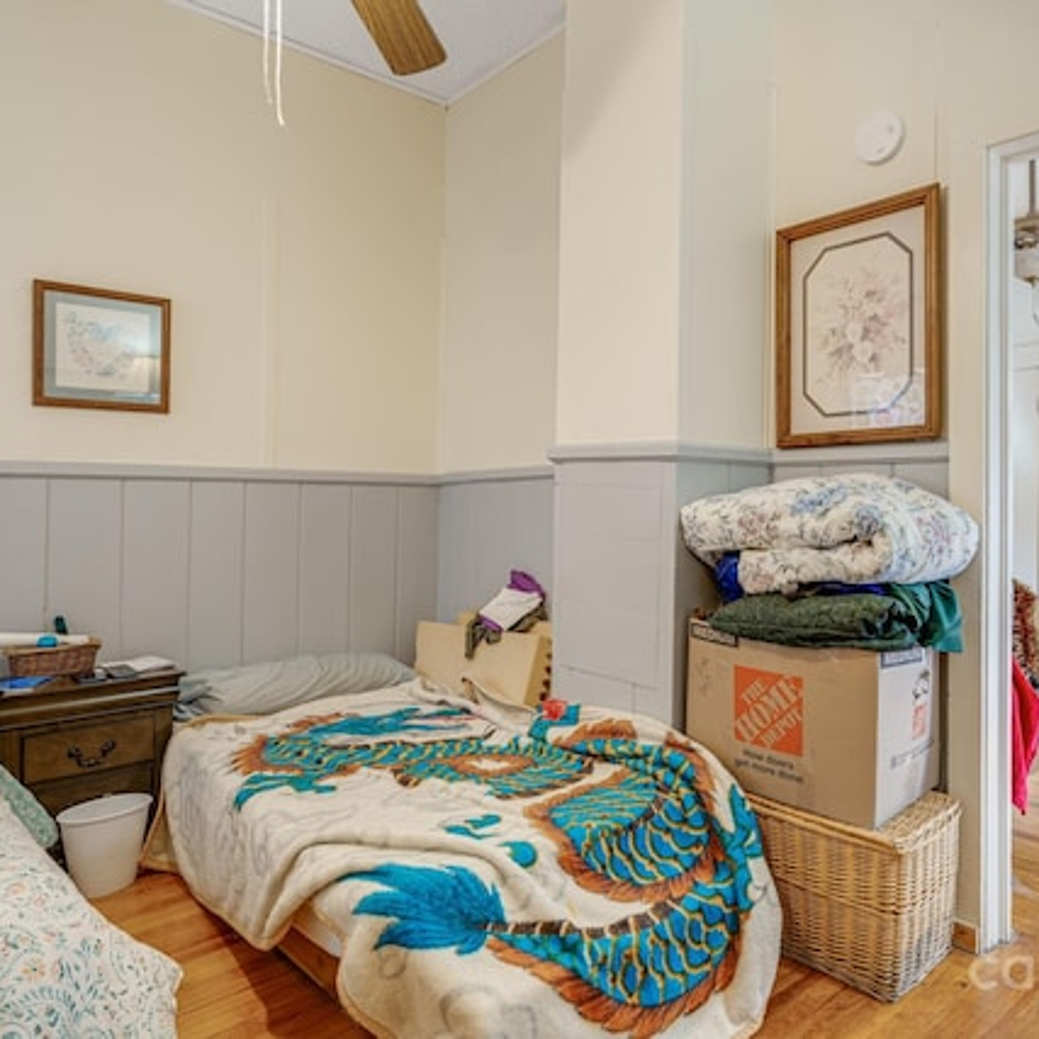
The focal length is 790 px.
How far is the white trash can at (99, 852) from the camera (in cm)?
224.8
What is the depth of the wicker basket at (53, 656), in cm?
241.0
